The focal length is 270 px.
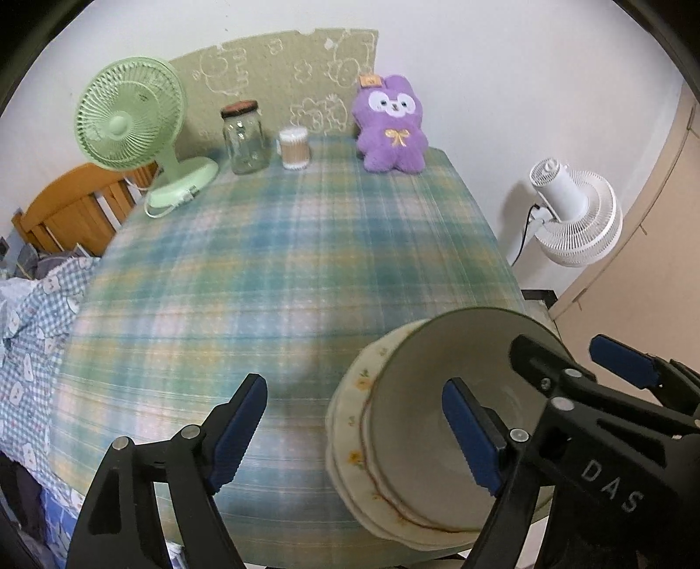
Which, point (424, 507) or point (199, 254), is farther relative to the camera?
point (199, 254)

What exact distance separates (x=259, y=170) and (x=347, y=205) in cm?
21.7

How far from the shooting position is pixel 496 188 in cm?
65.4

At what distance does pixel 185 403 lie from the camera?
23.0cm

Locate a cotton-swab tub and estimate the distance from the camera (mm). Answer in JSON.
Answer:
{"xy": [295, 149], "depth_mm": 425}

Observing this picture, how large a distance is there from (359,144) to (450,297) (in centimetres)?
34.0

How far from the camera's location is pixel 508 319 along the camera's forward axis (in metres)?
0.143

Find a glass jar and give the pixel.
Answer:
(245,140)

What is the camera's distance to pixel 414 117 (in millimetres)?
408

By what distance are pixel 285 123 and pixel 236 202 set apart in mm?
251

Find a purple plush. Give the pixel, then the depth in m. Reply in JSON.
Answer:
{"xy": [392, 127], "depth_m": 0.404}

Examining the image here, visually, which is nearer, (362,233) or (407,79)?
(362,233)

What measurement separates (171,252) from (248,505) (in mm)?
361

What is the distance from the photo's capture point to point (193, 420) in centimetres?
22.1

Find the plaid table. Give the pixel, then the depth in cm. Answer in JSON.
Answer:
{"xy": [271, 272], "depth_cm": 32.4}

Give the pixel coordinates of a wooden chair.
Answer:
(75, 210)

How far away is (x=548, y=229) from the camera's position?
0.544 m

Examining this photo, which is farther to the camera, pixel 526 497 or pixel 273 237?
pixel 273 237

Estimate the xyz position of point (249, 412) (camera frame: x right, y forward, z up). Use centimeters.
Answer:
(-4.0, 9.2, -4.1)

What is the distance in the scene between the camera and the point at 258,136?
1.311 ft

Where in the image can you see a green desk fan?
(131,127)

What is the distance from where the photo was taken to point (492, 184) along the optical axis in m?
0.641

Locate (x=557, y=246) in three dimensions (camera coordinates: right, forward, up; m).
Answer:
(0.507, 0.515, 0.146)
